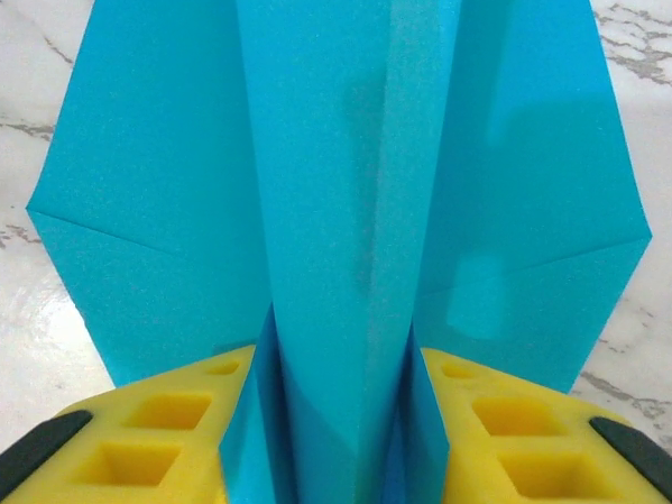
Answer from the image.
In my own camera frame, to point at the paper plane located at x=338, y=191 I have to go up.
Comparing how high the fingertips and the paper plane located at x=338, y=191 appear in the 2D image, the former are lower.
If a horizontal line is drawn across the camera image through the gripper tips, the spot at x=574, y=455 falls below it.
